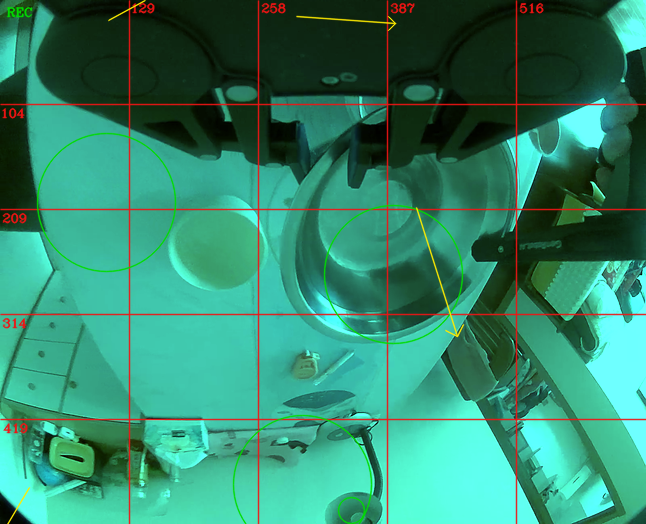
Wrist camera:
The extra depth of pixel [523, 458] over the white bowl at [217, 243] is 160.3 centimetres.
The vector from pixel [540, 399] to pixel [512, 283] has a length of 233.1 centimetres.
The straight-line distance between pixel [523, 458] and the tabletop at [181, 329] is 328.5 centimetres.
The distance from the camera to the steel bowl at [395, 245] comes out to 21.2 centimetres.
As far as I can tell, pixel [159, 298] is 39.3 centimetres from the camera.
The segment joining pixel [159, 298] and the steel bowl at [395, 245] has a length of 35.8 centimetres.
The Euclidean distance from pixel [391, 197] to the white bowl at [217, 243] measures 23.4 centimetres.
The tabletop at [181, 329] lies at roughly 43.9 centimetres from the camera.
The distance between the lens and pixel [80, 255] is 31.3 centimetres.
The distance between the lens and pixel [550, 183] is 150.7 centimetres.
